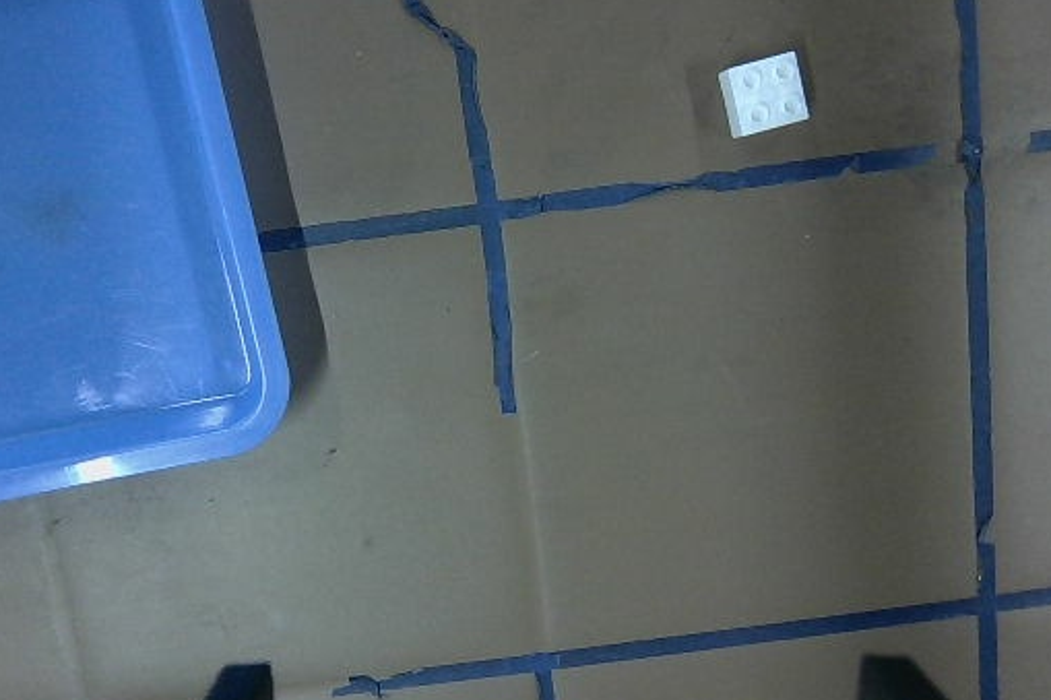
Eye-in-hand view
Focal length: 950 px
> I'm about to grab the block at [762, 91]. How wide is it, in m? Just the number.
0.035
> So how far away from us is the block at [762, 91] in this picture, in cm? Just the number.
43.9
